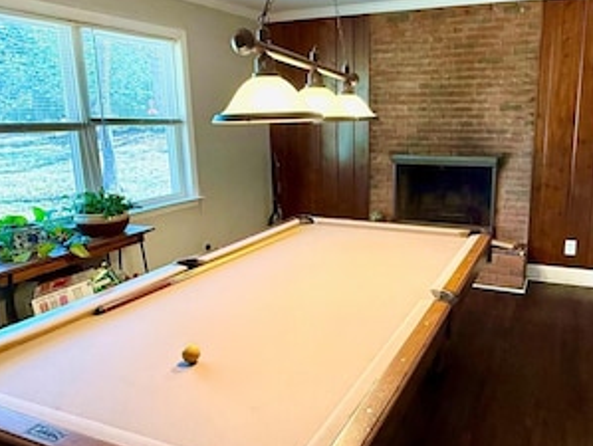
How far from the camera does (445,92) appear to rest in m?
4.13

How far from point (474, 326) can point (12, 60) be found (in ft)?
11.0

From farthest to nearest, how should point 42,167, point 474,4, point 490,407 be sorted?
point 474,4, point 42,167, point 490,407

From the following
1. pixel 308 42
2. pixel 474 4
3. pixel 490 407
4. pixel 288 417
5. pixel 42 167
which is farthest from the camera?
pixel 308 42

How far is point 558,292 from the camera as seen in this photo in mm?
3770

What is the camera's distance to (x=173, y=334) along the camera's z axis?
1718 mm

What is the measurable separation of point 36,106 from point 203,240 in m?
1.75

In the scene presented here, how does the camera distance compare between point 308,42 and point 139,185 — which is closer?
point 139,185

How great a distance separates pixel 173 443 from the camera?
115 centimetres

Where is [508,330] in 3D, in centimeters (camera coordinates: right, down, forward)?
(149, 73, 317)

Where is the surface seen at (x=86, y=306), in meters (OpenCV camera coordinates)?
(-0.75, 0.30, 1.91)

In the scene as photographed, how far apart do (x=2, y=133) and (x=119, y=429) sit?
2.39m

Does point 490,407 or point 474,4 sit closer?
point 490,407

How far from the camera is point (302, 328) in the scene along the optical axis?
1.69 metres

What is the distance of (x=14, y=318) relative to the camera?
2.76 meters

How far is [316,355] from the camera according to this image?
1.49 meters

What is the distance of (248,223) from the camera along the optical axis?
5.07 meters

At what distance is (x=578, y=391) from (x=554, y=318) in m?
0.99

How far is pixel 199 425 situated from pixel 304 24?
4.31 m

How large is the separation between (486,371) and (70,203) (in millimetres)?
2832

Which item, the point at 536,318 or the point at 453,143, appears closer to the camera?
the point at 536,318

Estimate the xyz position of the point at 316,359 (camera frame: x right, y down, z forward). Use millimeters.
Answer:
(76, 412, 1472)

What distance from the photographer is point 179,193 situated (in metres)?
4.34
